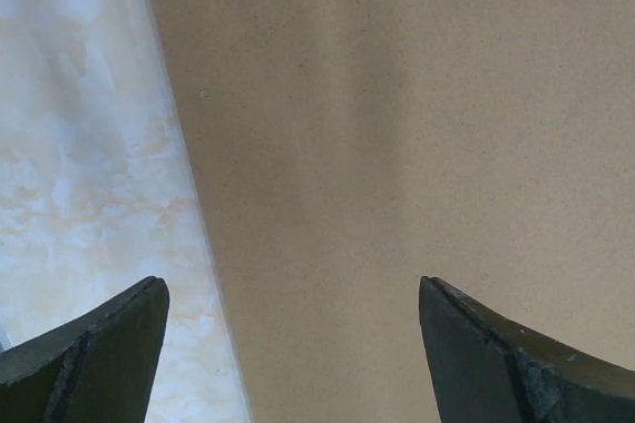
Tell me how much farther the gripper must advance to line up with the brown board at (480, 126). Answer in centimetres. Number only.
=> 8.0
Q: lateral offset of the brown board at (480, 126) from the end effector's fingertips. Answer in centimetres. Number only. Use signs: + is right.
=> +7.9
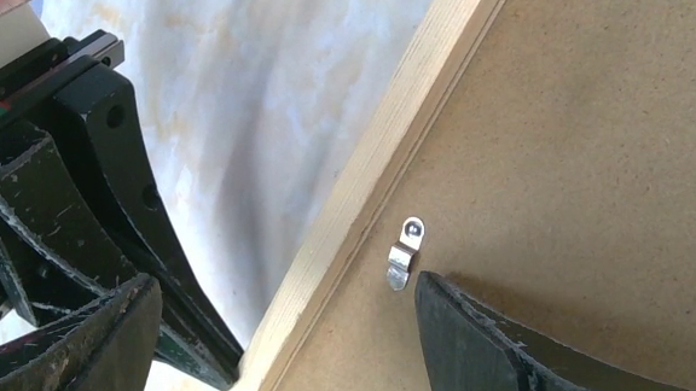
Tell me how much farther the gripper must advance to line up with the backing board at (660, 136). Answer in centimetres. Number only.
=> 0.9
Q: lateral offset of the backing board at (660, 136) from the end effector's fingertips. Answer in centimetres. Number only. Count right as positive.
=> +8.6
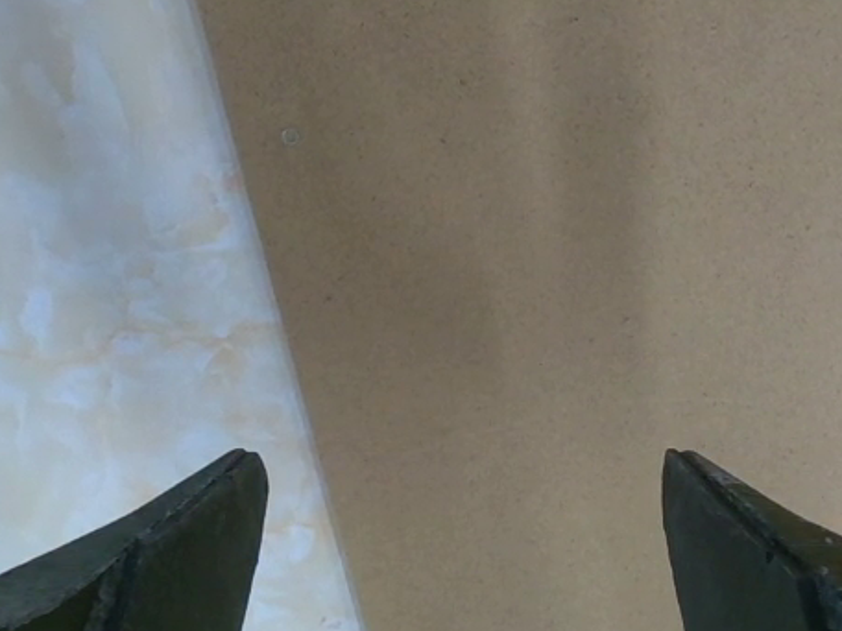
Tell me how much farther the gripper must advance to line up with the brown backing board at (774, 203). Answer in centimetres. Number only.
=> 6.9
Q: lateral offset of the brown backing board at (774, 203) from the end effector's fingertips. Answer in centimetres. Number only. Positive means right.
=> +7.3
